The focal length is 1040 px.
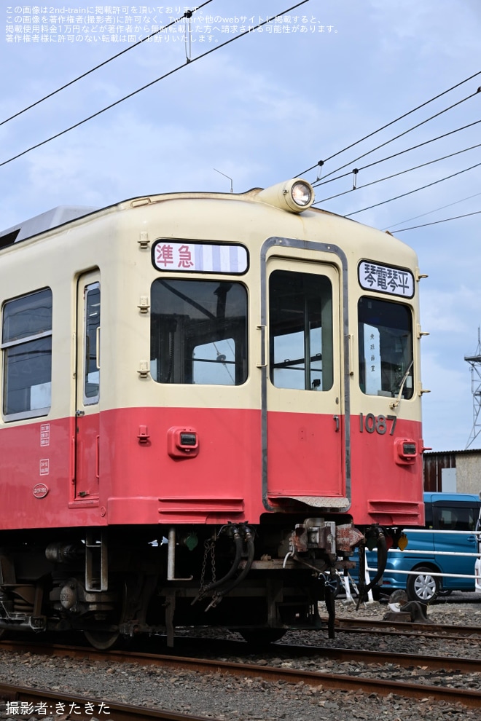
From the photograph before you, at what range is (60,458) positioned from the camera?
342 inches

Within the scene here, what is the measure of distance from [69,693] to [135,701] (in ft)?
1.53

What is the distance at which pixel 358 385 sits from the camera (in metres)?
8.81

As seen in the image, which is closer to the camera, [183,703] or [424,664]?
[183,703]

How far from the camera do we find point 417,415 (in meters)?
9.29

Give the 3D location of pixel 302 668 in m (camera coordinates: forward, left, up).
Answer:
(8.16, -0.49, -2.43)

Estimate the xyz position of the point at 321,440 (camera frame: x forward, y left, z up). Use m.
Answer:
(8.55, -0.67, -0.67)

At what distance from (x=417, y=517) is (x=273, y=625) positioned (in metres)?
1.62

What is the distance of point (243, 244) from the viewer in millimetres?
8477

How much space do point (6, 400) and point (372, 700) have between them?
4578 mm

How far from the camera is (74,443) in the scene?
8.59 meters

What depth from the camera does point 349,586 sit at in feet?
53.8

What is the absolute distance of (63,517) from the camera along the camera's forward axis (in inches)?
337

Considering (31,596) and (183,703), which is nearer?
(183,703)

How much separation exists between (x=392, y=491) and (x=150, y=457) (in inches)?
88.5

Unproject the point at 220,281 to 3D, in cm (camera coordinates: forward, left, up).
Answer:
(834, 16, 64)

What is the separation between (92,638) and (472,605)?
9.93 m

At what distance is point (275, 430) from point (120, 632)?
213 cm

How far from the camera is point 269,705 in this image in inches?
261

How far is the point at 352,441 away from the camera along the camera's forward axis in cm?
867

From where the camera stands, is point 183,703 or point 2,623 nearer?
point 183,703
